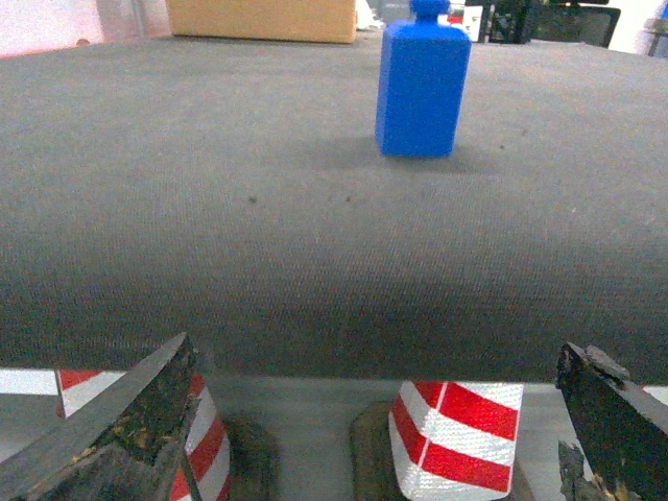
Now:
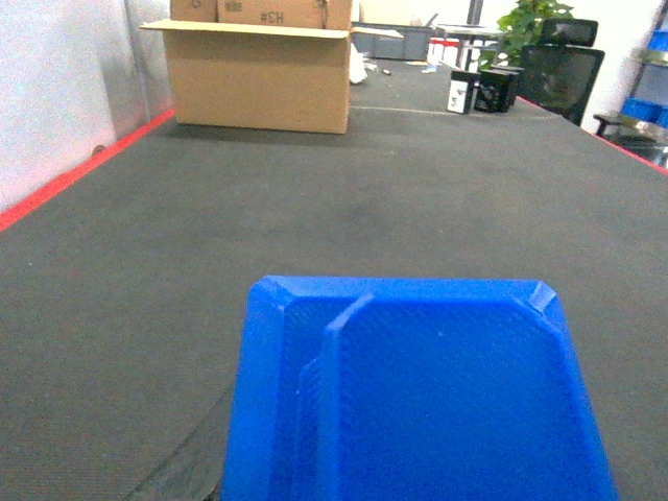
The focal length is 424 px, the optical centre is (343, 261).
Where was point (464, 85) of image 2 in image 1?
[479, 10]
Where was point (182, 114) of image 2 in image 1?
[176, 22]
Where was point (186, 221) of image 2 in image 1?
[173, 69]
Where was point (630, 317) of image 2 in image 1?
out of view
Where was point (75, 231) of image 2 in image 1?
[45, 68]
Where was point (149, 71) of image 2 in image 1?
out of view
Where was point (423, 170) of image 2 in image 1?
hidden
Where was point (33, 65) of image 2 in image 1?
out of view
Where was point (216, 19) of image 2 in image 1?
out of view
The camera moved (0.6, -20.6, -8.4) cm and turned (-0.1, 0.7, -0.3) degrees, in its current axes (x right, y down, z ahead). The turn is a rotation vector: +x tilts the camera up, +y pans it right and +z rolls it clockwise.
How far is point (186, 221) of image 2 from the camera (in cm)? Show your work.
Same point in image 1: (173, 69)
Lens distortion: small
Corrected for the turn = (173, 69) rotated by (0.1, -0.7, 0.3) degrees = (168, 66)
Shift in y = 66 - 221 = -155 px
Pixels from centre = 66 - 261 = -195 px
Depth = (focal length × move down - pixels from centre × move ahead) / shift = (424 × (-20.6) - (-195) × (-8.4)) / (-155) = (-8734.4 - 1638) / (-155) = -10372.4 / (-155) = 66.9 cm
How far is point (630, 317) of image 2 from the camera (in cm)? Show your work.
Same point in image 1: out of view, so can't triangulate
Estimated depth ≈ 50.6 cm
